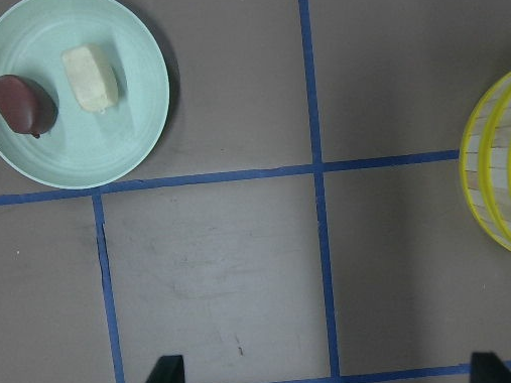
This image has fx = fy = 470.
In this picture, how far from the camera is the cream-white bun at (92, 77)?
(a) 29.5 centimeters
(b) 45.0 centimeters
b
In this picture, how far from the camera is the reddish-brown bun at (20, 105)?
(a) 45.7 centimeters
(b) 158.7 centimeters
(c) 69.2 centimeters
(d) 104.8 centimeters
a
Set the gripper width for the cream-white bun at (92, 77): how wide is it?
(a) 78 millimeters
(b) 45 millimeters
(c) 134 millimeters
b
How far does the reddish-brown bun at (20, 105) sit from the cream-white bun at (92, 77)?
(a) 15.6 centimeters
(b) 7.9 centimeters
b
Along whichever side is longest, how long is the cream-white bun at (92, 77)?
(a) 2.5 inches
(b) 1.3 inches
a
